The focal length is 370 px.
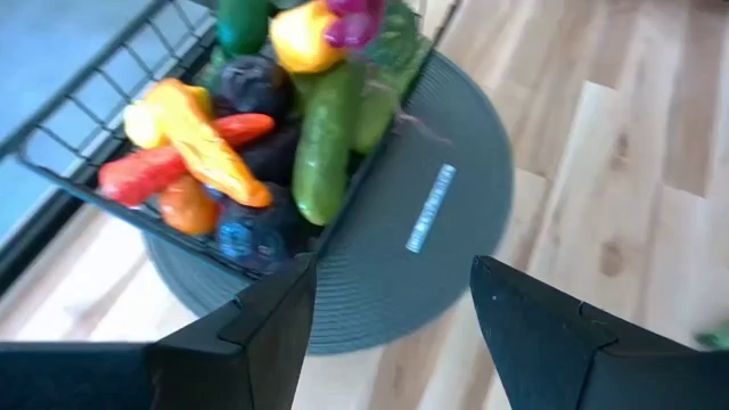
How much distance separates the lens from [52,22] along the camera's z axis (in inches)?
68.43

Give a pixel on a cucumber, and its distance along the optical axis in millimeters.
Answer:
(328,144), 254 millimeters

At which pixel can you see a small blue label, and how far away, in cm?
(431, 205), 34.8 cm

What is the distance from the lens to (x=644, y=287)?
1.023ft

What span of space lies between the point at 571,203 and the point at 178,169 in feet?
1.131

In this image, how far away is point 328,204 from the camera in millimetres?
242

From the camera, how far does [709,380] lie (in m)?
0.042

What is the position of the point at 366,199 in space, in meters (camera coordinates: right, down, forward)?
(-0.001, -0.008, 0.352)

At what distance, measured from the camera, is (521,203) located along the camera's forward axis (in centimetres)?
34.7

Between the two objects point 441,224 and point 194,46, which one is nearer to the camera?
point 441,224

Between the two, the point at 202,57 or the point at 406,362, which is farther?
the point at 202,57

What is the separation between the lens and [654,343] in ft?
0.198

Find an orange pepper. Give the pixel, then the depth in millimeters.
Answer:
(201,136), 242 millimeters

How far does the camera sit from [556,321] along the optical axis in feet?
0.224

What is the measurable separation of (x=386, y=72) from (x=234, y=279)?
224mm

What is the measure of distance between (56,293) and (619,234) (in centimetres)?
50.7

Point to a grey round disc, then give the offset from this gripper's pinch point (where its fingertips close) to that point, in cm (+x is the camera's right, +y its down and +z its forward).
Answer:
(457, 262), offset (6.9, 2.9, 21.5)

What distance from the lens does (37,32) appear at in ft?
5.611

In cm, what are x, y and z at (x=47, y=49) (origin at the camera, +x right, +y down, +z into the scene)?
(-145.4, -72.3, 166.1)

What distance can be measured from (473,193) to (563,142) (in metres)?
0.114

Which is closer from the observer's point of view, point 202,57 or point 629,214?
point 629,214
